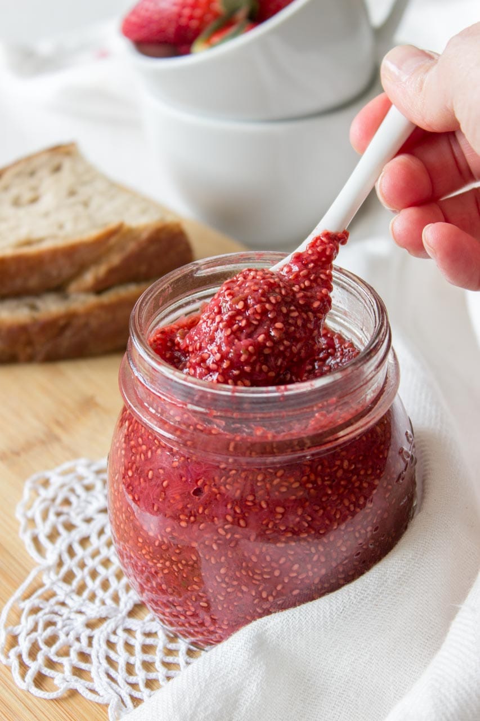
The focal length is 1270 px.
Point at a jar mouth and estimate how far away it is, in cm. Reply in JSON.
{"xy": [259, 404], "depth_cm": 31.0}
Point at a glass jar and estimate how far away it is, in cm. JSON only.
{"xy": [255, 468], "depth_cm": 31.7}
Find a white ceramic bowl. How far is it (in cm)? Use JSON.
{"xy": [252, 170], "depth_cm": 53.2}
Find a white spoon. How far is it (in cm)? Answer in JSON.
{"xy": [361, 177], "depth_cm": 35.9}
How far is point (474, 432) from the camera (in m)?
0.420
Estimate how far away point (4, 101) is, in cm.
68.3
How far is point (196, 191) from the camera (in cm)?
55.9
